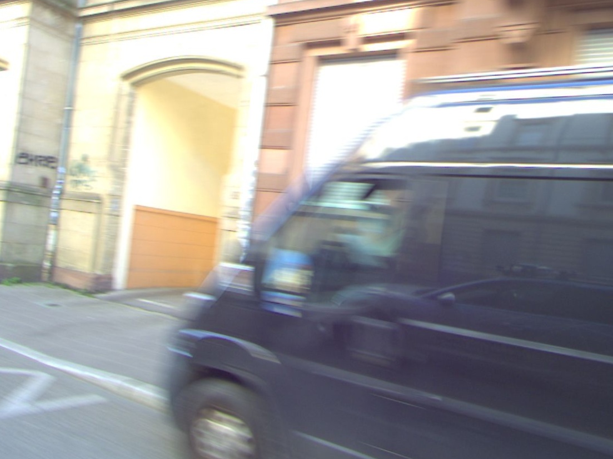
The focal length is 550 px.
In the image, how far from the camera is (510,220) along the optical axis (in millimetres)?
2351

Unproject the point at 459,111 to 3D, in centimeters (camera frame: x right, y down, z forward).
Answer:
(72, -53, 256)

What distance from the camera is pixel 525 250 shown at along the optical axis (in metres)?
2.30

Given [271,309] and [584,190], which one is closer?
[584,190]

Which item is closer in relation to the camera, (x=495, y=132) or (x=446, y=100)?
(x=495, y=132)

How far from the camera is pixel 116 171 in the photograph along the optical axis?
400 inches

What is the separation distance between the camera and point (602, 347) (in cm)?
206

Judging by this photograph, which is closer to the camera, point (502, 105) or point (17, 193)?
point (502, 105)

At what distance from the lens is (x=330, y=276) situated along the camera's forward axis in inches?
128

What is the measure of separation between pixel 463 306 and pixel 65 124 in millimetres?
10196

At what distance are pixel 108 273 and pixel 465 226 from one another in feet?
29.3

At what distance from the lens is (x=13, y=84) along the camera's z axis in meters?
10.2

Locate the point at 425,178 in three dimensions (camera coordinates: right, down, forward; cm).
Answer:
(57, -23, 259)

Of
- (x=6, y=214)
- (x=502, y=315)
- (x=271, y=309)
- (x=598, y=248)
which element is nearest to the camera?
(x=598, y=248)

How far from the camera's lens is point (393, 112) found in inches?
107

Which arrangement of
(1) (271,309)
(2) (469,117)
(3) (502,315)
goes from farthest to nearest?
1. (1) (271,309)
2. (2) (469,117)
3. (3) (502,315)

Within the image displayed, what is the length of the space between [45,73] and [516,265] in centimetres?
1041

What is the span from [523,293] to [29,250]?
10141 millimetres

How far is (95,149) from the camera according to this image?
1041 centimetres

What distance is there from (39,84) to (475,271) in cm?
1017

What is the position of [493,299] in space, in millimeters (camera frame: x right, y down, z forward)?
(822, 296, 2367)

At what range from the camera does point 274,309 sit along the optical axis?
3.09 meters

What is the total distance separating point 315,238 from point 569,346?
4.40 ft
